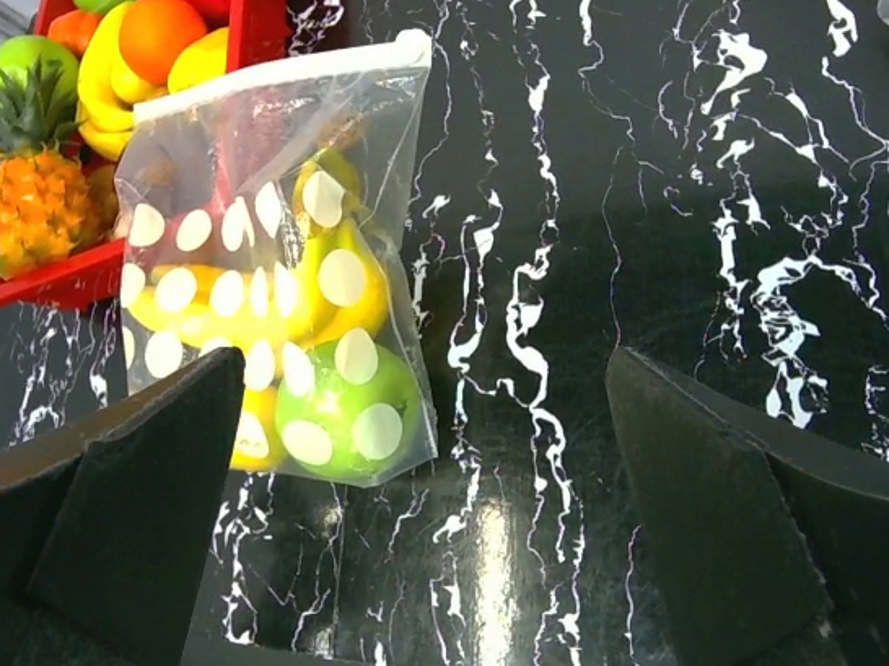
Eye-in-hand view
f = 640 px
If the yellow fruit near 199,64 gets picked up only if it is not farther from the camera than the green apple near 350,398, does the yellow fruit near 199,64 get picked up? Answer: no
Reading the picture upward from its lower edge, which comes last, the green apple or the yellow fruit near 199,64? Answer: the yellow fruit
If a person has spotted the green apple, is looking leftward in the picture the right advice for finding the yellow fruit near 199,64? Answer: yes
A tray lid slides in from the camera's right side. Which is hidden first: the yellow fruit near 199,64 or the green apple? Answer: the green apple
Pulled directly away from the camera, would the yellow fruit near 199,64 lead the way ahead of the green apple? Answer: yes
